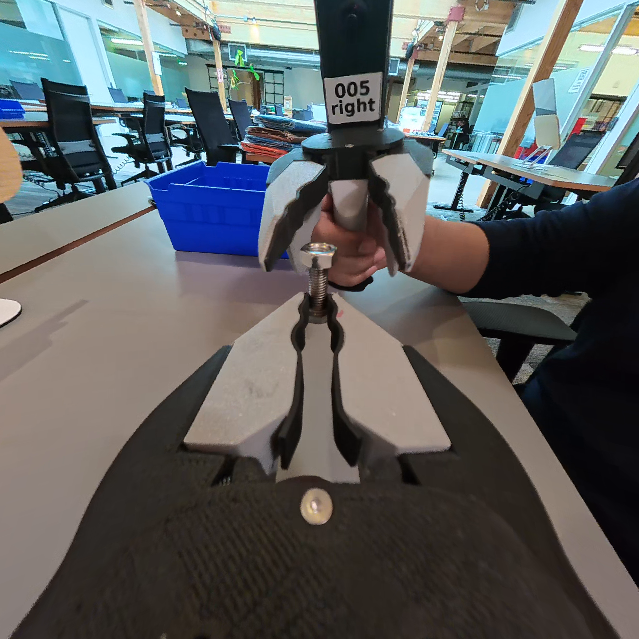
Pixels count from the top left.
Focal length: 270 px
Question: I want to know how far the upright bolt seen at (316,285) is from the camera.
Answer: 13.4 cm

Question: What's the range from the camera to the nut seen at (317,254)?
Answer: 12.4 cm

Question: Tell me how far into the scene the grey table seen at (104,328) sits, measured from the camera.
Answer: 27.5 cm

Question: Compute the depth of the blue bin seen at (207,211) in camera coordinates.
Answer: 38.4 cm

Question: Which one's further back, the spot at (347,437) or the spot at (637,196)?
Answer: the spot at (637,196)

Question: What distance separates the spot at (31,63) from the camera?
Answer: 435.9 cm

Question: Compare the spot at (517,163) with the spot at (552,270): which one is closer to the camera?
Answer: the spot at (552,270)

